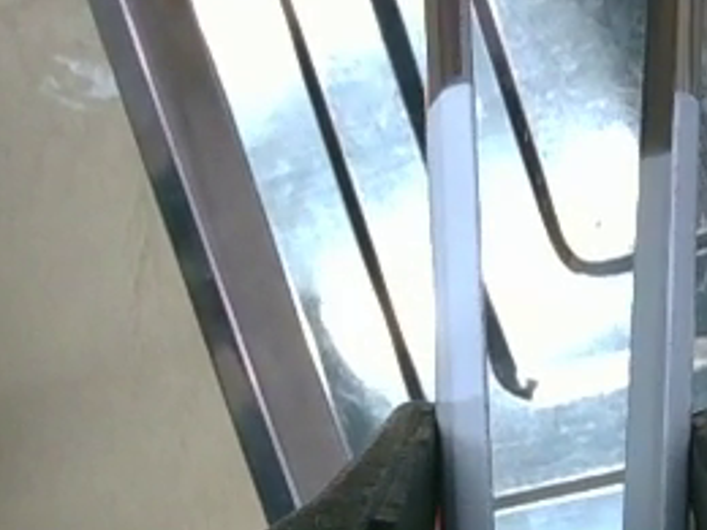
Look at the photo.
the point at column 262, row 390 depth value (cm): 28.2
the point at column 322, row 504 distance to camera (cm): 11.0
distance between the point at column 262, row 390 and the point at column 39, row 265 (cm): 7.2
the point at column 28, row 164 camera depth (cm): 31.1
